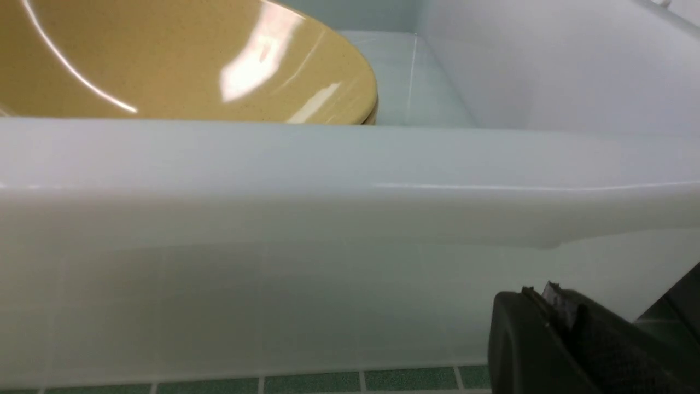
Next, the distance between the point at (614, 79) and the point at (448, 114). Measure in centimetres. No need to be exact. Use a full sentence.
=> The real-world distance between the point at (614, 79) and the point at (448, 114) is approximately 20 cm.
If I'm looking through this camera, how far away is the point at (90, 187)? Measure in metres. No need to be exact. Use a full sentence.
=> The distance from the camera to the point at (90, 187) is 0.12 m.
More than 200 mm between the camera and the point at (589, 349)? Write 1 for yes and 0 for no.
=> 0
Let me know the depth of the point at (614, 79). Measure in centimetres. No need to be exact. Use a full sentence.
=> Measured from the camera, the point at (614, 79) is 27 cm away.
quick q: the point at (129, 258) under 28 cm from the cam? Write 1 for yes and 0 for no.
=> 1
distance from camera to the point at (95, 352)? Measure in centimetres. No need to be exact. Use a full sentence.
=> The range from the camera to the point at (95, 352) is 20 cm.
